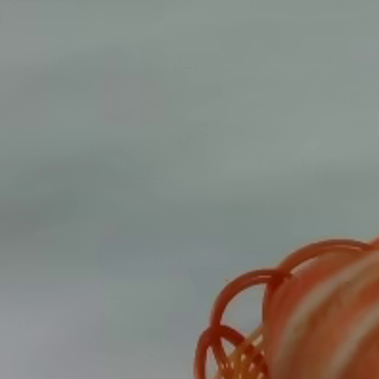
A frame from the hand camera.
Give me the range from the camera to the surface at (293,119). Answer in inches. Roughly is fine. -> It's about 22 in away.
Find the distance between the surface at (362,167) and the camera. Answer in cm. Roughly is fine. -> I'd say 50 cm.
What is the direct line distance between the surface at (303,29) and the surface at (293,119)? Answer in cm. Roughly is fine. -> They're about 12 cm apart.
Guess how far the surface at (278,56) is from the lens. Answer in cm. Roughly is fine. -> Maybe 62 cm.
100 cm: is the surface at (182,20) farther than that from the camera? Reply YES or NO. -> NO
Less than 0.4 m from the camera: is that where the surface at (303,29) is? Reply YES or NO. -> NO
